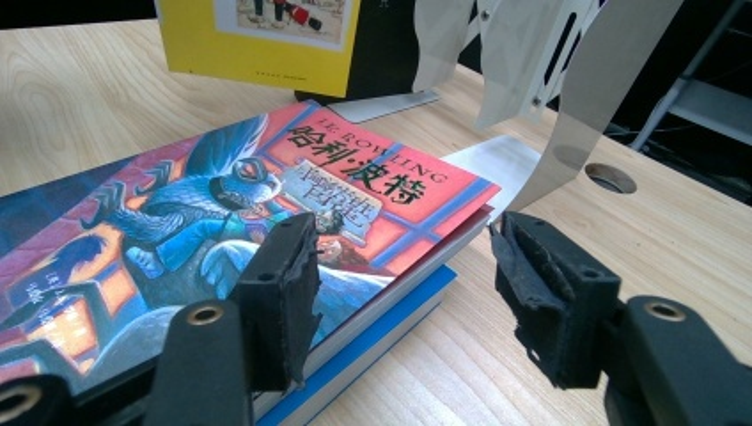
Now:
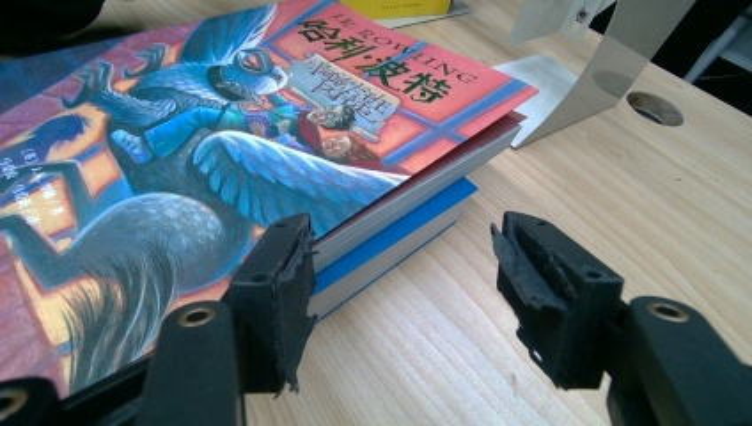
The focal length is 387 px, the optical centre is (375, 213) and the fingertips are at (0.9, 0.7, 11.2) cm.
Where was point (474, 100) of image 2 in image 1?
[446, 200]
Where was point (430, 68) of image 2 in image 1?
[406, 169]
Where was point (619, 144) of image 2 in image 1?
[582, 214]
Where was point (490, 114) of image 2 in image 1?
[461, 213]
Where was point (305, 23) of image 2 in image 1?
[294, 130]
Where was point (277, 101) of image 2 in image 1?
[273, 208]
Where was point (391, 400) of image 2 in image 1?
out of view
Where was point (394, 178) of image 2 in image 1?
[381, 280]
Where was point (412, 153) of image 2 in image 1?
[395, 255]
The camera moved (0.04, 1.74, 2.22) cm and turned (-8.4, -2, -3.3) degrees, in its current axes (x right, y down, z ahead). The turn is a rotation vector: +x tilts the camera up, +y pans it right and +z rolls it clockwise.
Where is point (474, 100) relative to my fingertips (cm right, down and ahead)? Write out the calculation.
Same point in image 1: (446, 200)
Lens distortion: small
Corrected for the turn = (446, 200) rotated by (8.4, 2, 3.3) degrees = (464, 147)
Disparity in y = 147 - 100 = 47 px
Pixels from centre = 147 - 213 = -66 px
Depth = (focal length * move down - pixels from centre * move ahead) / disparity = (387 * 1.74 - (-66) * 2.22) / 47 = (673.38 - (-146.52)) / 47 = 819.9 / 47 = 17.4 cm
Right of the camera = (x - centre x) * depth / focal length = (474 - 375) * 17.4 / 387 = 4.5 cm
Down from the camera = (y - centre y) * depth / focal length = (100 - 213) * 17.4 / 387 = -5.1 cm
Offset = (right, down, depth) - fingertips = (4.5, -5.1, 17.4) - (0.9, 0.7, 11.2) = (3.6, -5.8, 6.2) cm
Between the fingers? no
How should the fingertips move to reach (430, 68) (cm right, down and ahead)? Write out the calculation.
Same point in image 1: (406, 169)
Lens distortion: small
Corrected for the turn = (406, 169) rotated by (8.4, 2, 3.3) degrees = (425, 112)
Disparity in y = 112 - 68 = 44 px
Pixels from centre = 112 - 213 = -101 px
Depth = (focal length * move down - pixels from centre * move ahead) / disparity = (387 * 1.74 - (-101) * 2.22) / 44 = (673.38 - (-224.22)) / 44 = 897.6 / 44 = 20.4 cm
Right of the camera = (x - centre x) * depth / focal length = (430 - 375) * 20.4 / 387 = 2.9 cm
Down from the camera = (y - centre y) * depth / focal length = (68 - 213) * 20.4 / 387 = -7.6 cm
Offset = (right, down, depth) - fingertips = (2.9, -7.6, 20.4) - (0.9, 0.7, 11.2) = (2.0, -8.3, 9.2) cm
Between the fingers? no
